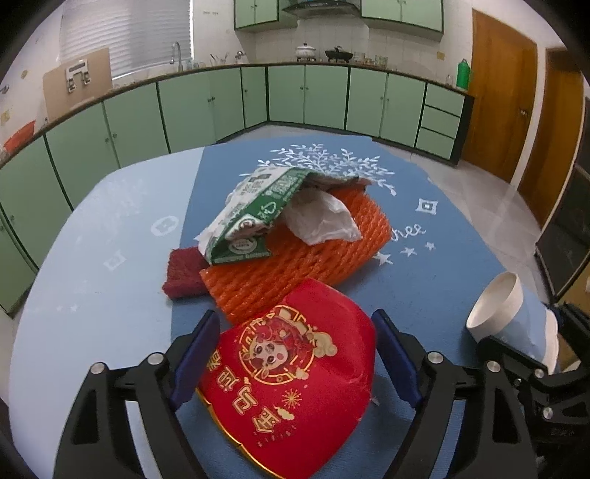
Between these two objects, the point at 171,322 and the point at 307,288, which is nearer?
the point at 307,288

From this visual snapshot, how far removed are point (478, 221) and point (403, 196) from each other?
1.333m

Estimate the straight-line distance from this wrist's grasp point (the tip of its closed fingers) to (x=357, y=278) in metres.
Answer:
0.058

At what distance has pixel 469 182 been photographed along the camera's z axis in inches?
57.80

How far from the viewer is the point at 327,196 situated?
0.125 m

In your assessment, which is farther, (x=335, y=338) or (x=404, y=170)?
(x=404, y=170)

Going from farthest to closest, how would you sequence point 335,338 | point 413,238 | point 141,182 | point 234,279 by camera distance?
point 141,182, point 413,238, point 234,279, point 335,338

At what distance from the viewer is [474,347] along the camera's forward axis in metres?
0.113

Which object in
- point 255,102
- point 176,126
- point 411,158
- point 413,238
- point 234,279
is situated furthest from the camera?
point 255,102

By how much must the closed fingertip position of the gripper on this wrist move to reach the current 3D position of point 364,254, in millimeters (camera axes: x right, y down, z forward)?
(46, -33, 15)

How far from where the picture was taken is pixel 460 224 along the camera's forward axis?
0.204 metres

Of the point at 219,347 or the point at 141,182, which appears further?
the point at 141,182

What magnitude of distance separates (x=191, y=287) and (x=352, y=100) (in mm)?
2257

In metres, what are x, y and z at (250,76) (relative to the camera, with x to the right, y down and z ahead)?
(-0.446, -1.756, 1.738)

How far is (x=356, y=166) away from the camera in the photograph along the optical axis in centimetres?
30.4

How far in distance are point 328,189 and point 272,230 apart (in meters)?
0.043

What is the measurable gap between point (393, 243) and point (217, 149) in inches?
13.03

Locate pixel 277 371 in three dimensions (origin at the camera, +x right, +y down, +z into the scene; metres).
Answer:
(-0.007, 0.049, 0.082)

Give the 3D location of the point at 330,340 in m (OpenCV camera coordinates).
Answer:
(0.014, 0.035, 0.083)

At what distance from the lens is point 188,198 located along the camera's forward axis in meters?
0.242

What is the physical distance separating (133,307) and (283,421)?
0.465 feet

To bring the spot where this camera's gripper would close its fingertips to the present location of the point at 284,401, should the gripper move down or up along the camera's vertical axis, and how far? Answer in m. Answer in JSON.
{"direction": "down", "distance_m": 0.024}

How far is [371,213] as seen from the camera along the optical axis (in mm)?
151

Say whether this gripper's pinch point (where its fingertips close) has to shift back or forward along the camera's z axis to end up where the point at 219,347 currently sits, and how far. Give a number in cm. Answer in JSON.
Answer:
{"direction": "back", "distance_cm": 3.4}

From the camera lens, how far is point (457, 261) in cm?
17.2

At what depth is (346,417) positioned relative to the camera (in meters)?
0.067

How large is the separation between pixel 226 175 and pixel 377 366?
27.2 cm
